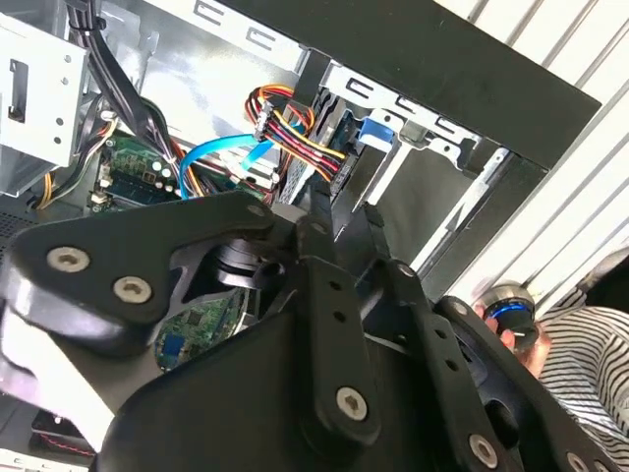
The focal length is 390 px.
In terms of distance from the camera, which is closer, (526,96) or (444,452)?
(444,452)

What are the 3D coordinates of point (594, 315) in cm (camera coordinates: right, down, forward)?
(51.1, 14.7, 69.9)

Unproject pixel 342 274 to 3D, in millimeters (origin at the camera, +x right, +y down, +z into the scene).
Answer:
(7, 10, 96)

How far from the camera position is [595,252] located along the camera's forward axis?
1.453 feet

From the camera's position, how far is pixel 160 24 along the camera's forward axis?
304mm

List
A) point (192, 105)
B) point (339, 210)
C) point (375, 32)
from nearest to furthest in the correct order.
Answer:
1. point (375, 32)
2. point (339, 210)
3. point (192, 105)

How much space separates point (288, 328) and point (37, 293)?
0.045m

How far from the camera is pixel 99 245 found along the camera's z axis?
73mm

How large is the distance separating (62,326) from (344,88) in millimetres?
147

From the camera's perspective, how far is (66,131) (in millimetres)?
185

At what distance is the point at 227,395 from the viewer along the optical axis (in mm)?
63

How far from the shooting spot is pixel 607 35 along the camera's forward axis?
322mm

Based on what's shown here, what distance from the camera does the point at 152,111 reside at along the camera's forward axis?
0.271 metres

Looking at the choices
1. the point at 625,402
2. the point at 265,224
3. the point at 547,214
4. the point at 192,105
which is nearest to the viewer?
the point at 265,224

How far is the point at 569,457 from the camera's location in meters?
0.076

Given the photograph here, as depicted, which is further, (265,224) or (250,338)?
(265,224)

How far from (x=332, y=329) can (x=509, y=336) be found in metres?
0.426

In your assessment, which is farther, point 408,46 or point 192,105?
point 192,105

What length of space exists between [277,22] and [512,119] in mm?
113

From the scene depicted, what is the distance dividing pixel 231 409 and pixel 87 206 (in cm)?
38.6

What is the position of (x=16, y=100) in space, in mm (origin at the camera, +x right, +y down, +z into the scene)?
(-136, -61, 177)

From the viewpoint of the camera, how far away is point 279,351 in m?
0.076

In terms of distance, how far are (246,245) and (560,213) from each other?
0.421 m
